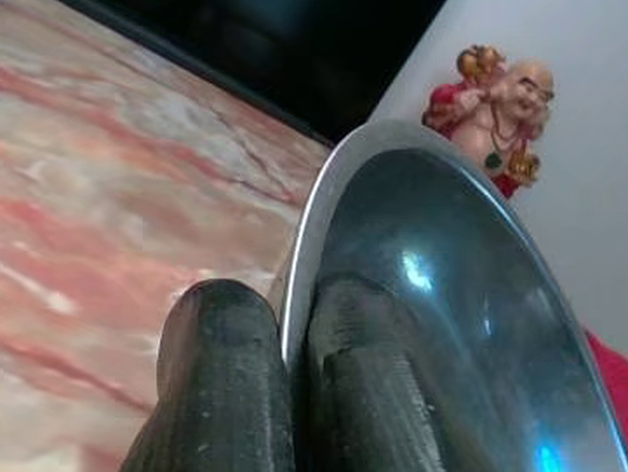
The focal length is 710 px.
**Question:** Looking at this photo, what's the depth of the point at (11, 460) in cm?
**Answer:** 24.5 cm

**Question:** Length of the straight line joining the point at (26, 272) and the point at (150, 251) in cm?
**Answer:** 10.8 cm

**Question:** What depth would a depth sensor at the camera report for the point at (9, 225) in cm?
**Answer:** 37.7 cm

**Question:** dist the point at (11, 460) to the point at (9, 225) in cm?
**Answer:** 16.9 cm

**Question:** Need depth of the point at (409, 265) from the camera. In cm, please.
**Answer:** 19.7 cm

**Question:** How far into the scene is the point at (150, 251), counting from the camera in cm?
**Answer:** 44.7 cm

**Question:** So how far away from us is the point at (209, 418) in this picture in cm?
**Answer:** 6.2 cm

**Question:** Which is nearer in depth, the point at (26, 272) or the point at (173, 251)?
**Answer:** the point at (26, 272)

